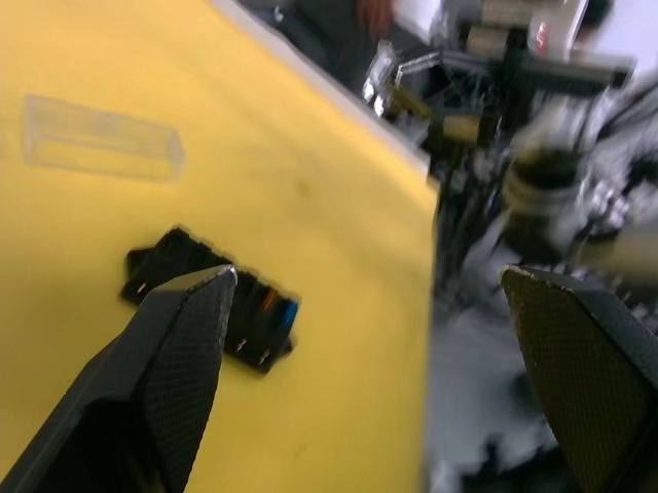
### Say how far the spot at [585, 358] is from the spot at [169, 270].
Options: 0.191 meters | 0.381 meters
0.191 meters

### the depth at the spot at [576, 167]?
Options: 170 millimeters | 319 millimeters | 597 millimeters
319 millimeters

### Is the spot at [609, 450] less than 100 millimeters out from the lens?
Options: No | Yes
Yes

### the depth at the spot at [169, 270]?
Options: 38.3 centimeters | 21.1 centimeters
21.1 centimeters

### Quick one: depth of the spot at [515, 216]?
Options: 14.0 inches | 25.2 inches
14.0 inches

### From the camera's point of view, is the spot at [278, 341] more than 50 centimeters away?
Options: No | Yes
No

